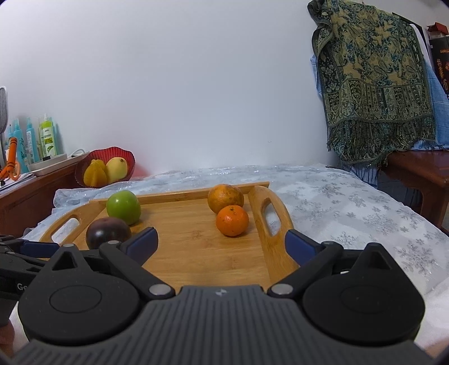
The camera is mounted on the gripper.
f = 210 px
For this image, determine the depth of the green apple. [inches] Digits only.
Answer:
11.9
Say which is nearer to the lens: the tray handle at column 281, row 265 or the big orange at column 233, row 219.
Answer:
tray handle
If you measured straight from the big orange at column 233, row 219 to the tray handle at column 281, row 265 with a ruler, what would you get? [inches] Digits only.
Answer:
3.5
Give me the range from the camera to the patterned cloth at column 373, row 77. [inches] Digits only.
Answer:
21.6
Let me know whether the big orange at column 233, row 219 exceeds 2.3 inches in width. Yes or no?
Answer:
no
